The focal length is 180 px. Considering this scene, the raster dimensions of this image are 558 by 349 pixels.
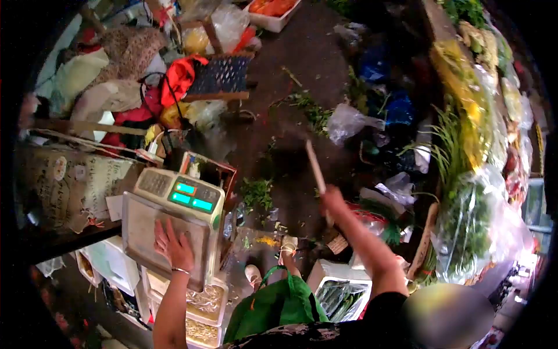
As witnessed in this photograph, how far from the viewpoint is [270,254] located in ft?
3.516

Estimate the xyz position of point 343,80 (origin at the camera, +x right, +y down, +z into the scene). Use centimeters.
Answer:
(36.4, -60.0, 98.6)

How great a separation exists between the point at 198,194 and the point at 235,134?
543mm

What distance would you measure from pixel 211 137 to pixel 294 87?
1.902ft

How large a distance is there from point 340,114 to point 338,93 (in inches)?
5.91

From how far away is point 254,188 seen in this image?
966 millimetres

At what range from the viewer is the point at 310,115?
101.0 cm

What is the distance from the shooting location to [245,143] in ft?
3.148

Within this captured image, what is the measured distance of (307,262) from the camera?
3.399 ft

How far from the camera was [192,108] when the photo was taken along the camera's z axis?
0.732 meters

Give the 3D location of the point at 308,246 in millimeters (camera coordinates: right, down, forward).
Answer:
(140, 439, 1033)

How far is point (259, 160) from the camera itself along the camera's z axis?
99.6 centimetres

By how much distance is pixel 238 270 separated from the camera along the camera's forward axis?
103.3cm

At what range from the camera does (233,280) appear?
1.015m

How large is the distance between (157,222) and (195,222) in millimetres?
116

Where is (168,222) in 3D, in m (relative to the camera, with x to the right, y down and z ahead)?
(-0.325, 0.131, 0.406)
